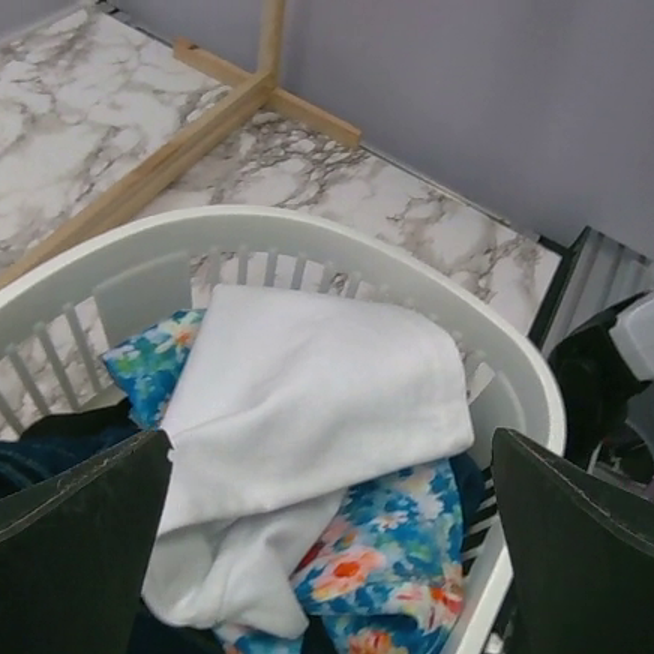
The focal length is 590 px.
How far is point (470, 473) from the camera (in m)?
0.371
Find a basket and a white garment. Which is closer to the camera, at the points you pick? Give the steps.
Basket: pixel (18, 360), depth ≈ 36.4 cm
White garment: pixel (308, 396), depth ≈ 31.6 cm
Comparison: 31.6 < 36.4
Closer to the camera: white garment
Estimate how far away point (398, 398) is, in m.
0.341
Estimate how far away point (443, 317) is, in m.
0.434
